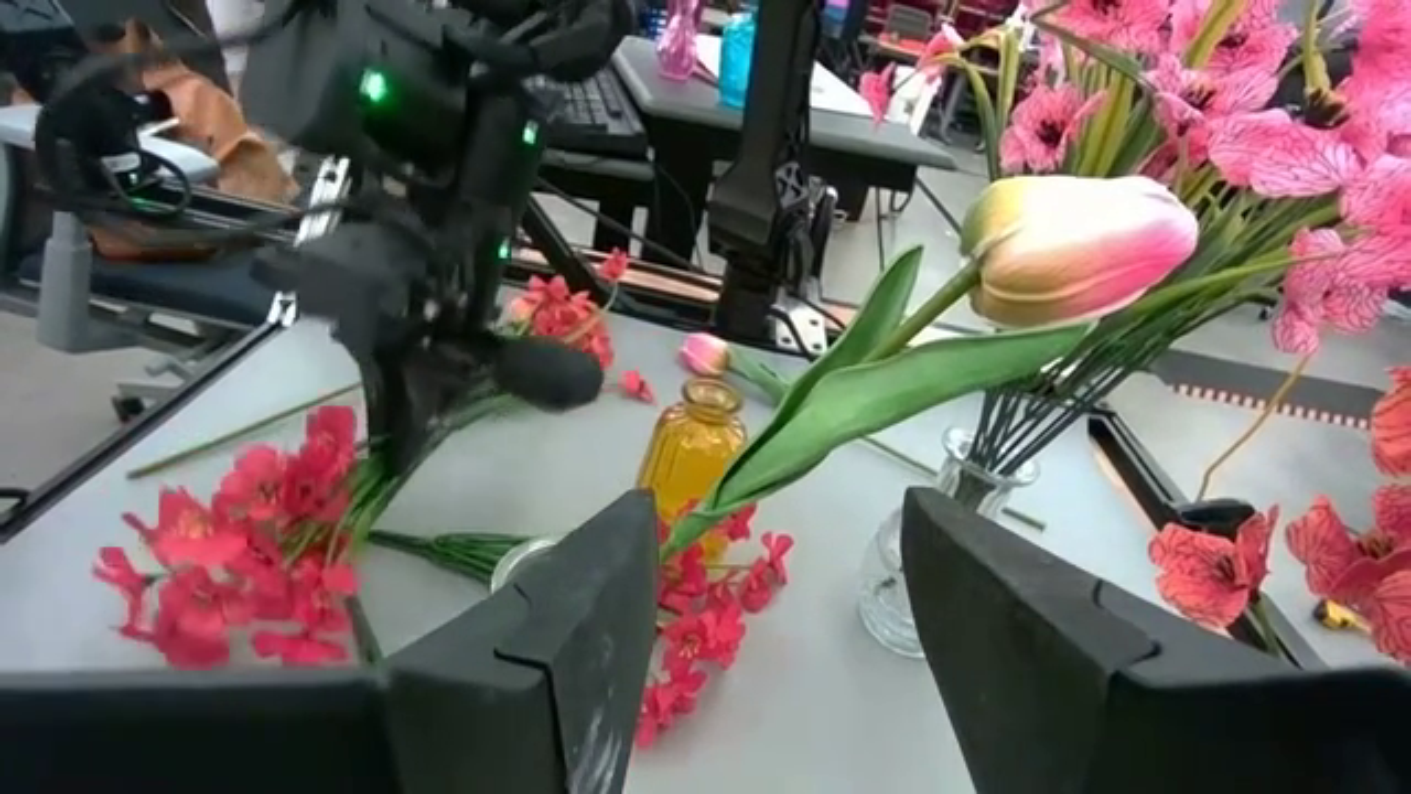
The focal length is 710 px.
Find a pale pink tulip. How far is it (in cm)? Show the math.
Location: (1081, 241)
Opposite edges: (1080, 179), (1080, 318)
Span in the image = 318 - 179 = 139 px
Real span ≈ 2.8 cm
Distance from the camera = focal length · real span / span in the image = 710 · 2.8 / 139 = 14.3 cm
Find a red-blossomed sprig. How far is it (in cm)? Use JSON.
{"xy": [722, 592], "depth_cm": 39.8}
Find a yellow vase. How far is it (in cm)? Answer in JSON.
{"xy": [697, 437], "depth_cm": 39.6}
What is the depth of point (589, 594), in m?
0.071
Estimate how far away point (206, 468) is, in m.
0.417
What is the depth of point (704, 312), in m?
0.723
